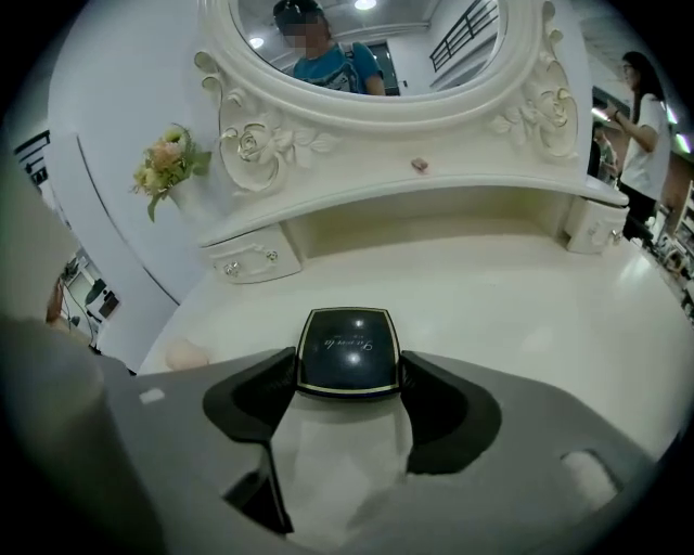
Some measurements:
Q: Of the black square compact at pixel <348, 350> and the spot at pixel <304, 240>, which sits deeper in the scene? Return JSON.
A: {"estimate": "spot at pixel <304, 240>"}
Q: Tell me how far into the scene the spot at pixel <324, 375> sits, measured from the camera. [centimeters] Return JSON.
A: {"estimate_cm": 8.0}
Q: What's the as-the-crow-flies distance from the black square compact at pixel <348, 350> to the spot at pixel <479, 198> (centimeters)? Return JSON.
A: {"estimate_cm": 30.5}
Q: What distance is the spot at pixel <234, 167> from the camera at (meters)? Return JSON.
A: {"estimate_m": 0.237}
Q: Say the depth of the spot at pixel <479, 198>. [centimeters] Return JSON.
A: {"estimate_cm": 21.5}
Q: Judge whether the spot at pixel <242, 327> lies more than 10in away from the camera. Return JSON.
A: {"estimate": false}
